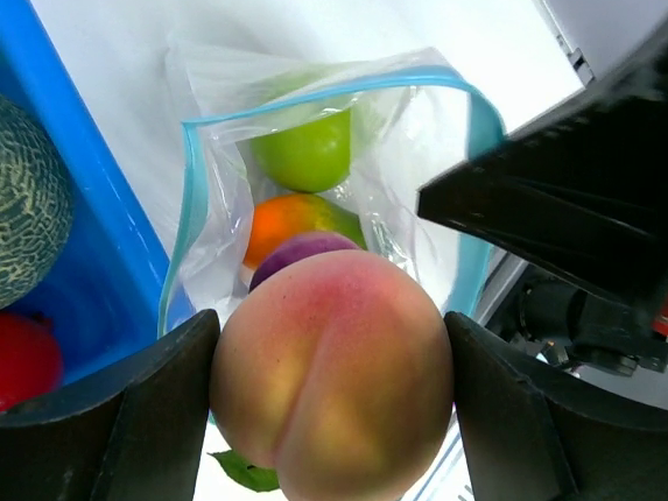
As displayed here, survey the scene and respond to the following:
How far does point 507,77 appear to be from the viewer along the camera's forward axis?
459 millimetres

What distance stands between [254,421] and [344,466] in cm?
2.6

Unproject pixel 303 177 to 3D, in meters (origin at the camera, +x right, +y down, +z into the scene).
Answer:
(-0.021, -0.050, 0.320)

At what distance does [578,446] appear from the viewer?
66mm

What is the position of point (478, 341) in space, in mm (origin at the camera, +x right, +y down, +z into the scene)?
(37, 24, 115)

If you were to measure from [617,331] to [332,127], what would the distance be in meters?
0.266

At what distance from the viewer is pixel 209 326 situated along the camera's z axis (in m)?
0.133

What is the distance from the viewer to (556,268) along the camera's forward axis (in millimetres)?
151

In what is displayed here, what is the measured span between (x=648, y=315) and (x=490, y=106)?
7.9 cm

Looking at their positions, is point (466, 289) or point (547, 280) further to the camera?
point (547, 280)

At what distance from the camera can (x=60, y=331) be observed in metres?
0.293

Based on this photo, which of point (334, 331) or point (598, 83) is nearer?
point (334, 331)

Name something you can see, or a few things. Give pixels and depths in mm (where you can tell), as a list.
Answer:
- zipper (318, 97)
- toy peach (331, 390): 110 mm
- green leaf (245, 470)
- zip-top bag (206, 240)
- blue bin (97, 216): 199 mm

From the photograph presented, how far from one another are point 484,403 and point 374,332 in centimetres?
3.2

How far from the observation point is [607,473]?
2.33 inches

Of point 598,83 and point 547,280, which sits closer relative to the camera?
point 598,83

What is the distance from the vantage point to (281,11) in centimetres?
35.9

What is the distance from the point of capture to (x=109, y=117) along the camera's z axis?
0.309 metres
